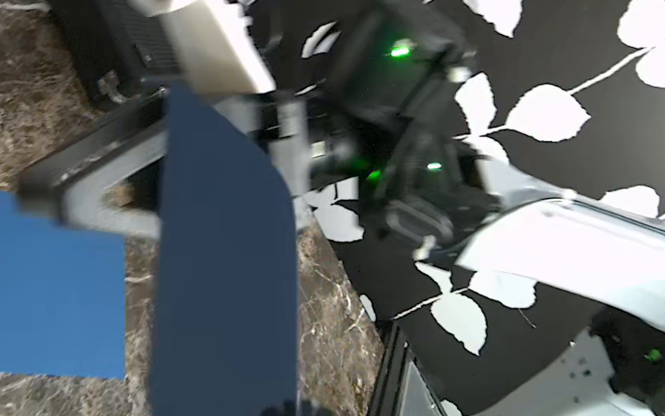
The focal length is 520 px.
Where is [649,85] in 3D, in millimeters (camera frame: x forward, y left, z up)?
(708, -425, 158)

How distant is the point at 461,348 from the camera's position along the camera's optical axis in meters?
0.924

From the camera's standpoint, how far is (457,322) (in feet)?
2.991

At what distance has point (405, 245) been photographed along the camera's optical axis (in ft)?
1.021

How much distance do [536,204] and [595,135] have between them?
50.4cm

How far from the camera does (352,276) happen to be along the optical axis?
0.934m

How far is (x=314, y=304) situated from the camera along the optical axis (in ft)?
2.333

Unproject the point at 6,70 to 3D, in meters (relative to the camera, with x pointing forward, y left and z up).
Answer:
(0.409, 0.272, 0.107)

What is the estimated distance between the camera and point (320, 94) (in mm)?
280

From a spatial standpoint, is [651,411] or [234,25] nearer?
[234,25]

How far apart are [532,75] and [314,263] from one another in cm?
40.1

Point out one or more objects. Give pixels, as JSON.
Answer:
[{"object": "sheet", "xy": [221, 263]}]

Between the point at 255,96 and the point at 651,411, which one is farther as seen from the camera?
the point at 651,411

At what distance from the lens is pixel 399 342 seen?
2.991ft

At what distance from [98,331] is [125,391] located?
0.047 meters

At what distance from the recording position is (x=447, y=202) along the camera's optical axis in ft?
0.992

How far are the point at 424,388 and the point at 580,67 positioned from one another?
53.4cm

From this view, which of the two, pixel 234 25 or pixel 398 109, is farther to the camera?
pixel 398 109
